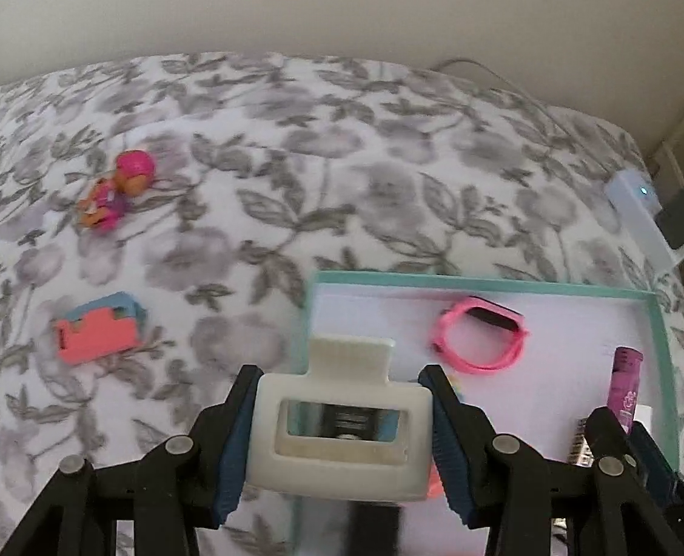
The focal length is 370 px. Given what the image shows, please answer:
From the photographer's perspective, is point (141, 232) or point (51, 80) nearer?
point (141, 232)

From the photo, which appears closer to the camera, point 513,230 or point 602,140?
point 513,230

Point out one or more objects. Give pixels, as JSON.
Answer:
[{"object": "teal tray", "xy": [664, 348]}]

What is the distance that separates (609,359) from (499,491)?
10.19 inches

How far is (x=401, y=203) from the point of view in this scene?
0.976 ft

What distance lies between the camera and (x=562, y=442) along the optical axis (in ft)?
0.705

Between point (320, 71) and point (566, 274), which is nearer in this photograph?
point (566, 274)

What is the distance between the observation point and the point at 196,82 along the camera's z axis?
0.369 meters

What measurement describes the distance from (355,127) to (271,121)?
81 millimetres

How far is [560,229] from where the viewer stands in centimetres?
29.7

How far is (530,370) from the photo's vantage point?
0.238 meters

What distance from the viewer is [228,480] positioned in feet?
0.236

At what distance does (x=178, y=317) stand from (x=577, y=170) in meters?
0.408

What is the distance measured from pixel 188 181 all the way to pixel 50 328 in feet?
0.582

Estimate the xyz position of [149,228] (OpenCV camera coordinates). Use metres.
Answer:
(-0.161, -0.041, 0.281)

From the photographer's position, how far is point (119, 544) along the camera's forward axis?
0.172m

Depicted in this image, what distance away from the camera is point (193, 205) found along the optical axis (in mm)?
290

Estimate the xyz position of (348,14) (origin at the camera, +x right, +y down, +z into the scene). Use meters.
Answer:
(0.009, -0.315, 0.367)
